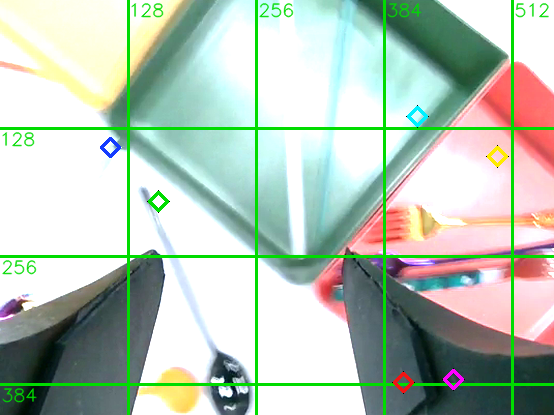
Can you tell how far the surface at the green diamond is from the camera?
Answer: 32.7 cm.
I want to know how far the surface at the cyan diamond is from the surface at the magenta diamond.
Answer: 28.2 cm.
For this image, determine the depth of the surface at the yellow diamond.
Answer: 31.6 cm.
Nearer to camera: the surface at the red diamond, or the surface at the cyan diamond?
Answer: The surface at the red diamond.
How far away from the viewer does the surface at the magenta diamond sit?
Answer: 6.1 cm.
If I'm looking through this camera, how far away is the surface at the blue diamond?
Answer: 32.3 cm.
